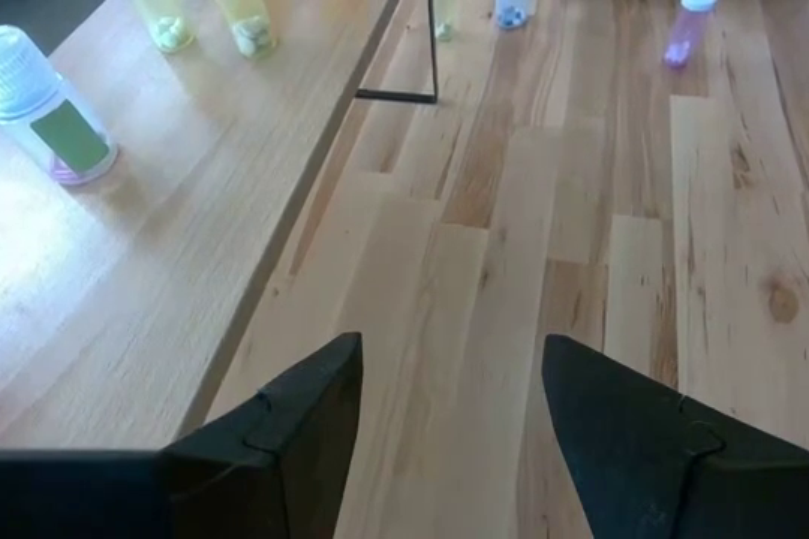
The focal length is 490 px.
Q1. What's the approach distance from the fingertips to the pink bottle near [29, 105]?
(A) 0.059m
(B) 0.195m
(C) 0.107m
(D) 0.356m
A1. C

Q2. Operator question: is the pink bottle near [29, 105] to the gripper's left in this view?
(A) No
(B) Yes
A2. B

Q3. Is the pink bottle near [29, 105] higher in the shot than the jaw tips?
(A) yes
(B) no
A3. A

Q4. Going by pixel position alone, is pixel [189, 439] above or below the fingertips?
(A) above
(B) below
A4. B

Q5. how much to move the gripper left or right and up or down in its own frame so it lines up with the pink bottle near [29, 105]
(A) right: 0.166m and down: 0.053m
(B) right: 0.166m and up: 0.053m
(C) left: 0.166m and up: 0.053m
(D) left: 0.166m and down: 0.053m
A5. C

